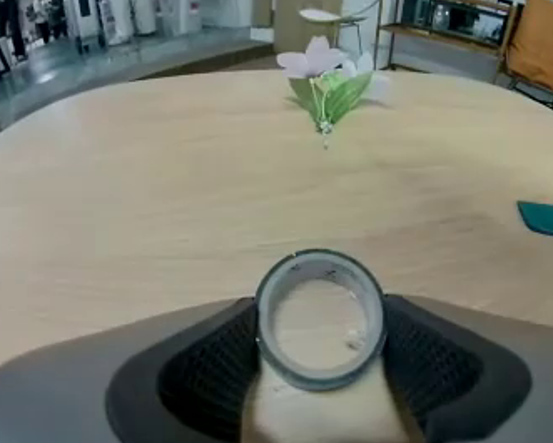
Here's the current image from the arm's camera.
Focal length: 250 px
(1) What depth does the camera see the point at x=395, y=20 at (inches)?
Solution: 44.2
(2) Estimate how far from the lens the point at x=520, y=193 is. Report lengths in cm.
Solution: 15.3
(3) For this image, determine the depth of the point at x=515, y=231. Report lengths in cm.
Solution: 13.1
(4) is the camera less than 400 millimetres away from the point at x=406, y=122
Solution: Yes
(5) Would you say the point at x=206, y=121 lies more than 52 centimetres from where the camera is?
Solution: No
